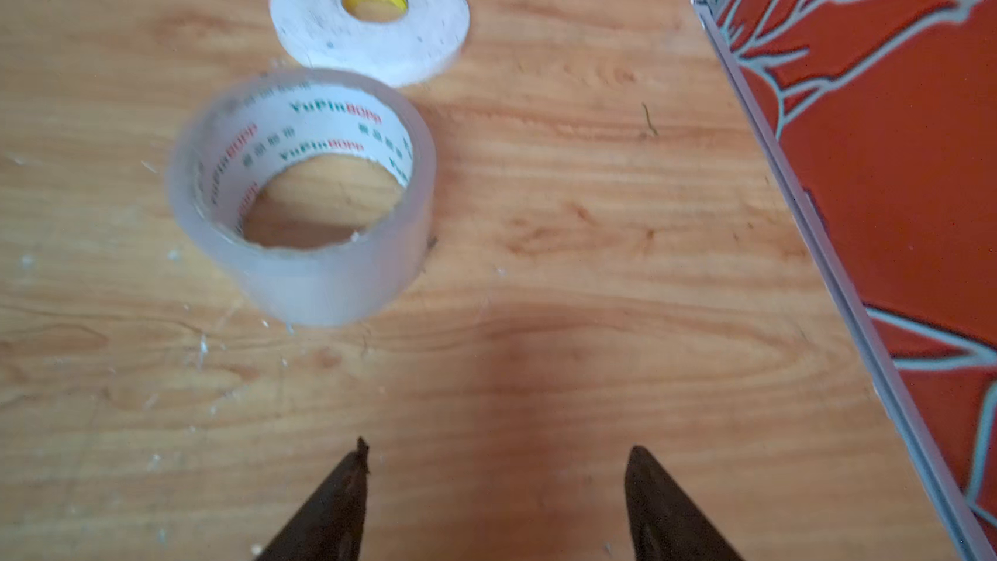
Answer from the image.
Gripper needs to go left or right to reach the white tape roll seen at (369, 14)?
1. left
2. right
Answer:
1.
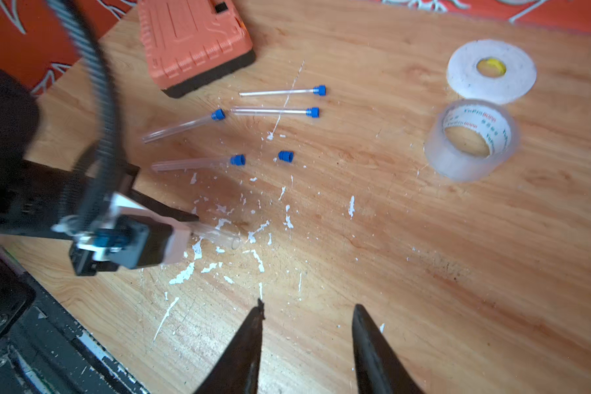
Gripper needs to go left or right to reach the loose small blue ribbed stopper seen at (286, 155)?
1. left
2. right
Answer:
1.
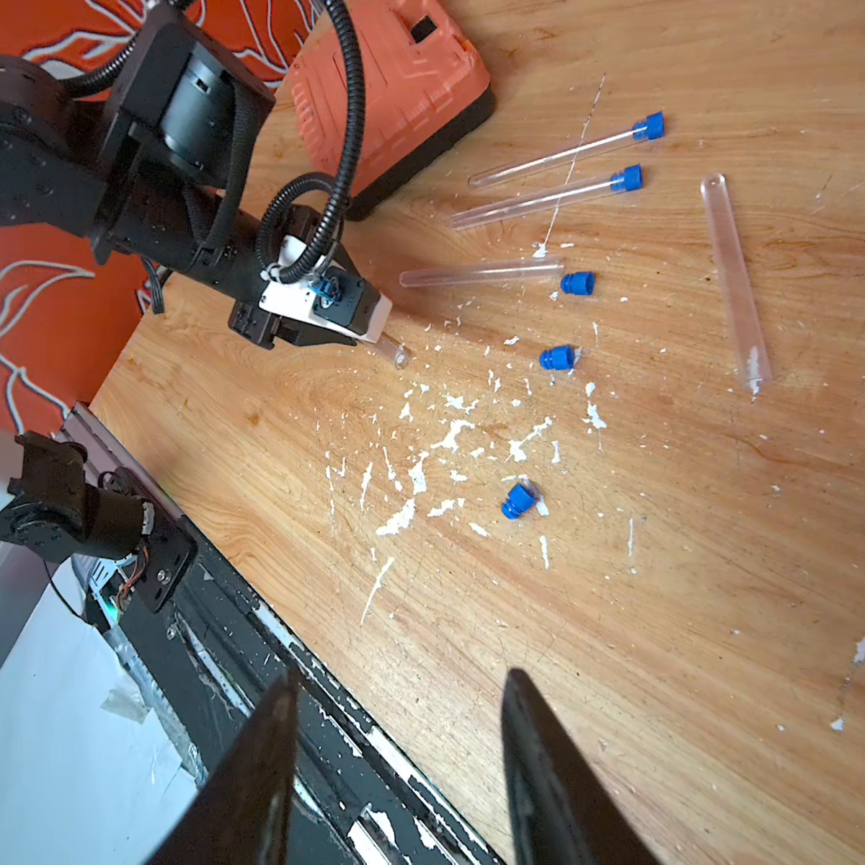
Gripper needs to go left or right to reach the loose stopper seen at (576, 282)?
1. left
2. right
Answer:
2.
